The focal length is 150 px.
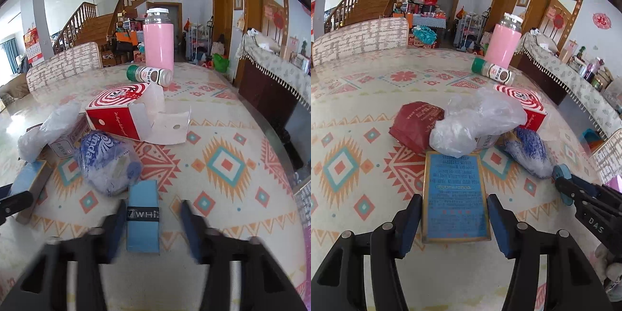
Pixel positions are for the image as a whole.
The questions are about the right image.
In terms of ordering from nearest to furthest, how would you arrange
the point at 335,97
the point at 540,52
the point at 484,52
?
the point at 335,97 < the point at 540,52 < the point at 484,52

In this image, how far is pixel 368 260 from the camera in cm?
8.0

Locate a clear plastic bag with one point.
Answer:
[475,124]

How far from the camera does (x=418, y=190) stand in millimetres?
132

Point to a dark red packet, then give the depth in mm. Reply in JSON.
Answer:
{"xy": [415, 124], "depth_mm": 137}

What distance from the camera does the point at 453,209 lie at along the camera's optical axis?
0.11 metres

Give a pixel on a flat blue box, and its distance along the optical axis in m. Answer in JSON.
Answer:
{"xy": [456, 191], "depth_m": 0.119}

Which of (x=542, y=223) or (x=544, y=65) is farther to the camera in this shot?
(x=544, y=65)

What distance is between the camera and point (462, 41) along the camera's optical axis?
281.5 cm

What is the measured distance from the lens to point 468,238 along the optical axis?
3.93 inches

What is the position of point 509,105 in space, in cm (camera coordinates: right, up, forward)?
(4.7, 5.4, 14.8)

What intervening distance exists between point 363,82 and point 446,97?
17.9cm

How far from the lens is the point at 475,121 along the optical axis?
0.429ft

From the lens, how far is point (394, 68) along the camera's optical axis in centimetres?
26.5

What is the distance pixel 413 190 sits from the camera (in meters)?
0.13

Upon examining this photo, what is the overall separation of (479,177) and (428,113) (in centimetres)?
8.4

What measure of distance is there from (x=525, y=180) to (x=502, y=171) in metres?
0.03

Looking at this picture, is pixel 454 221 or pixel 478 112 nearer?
pixel 454 221

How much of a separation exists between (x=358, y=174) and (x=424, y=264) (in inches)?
4.30

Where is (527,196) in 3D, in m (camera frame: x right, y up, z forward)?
(0.073, -0.048, 0.162)
